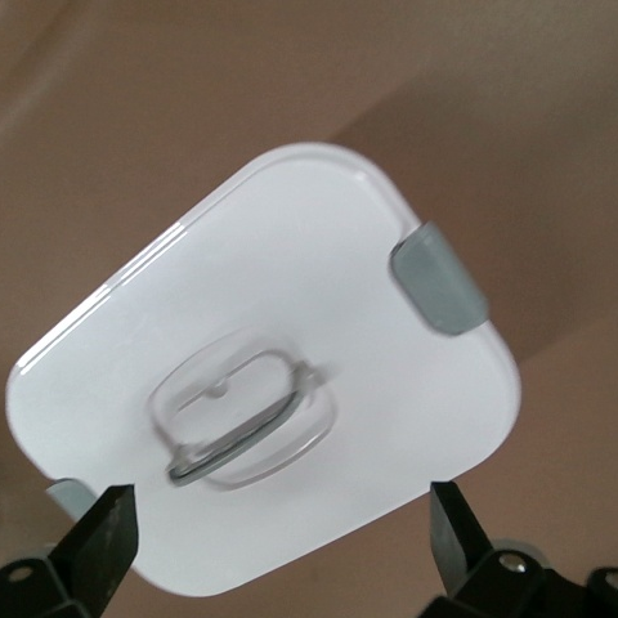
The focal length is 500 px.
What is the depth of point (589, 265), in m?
0.420
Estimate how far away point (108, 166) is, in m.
0.450
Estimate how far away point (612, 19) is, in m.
0.363
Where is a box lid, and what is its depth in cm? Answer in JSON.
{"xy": [263, 296], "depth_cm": 30.4}
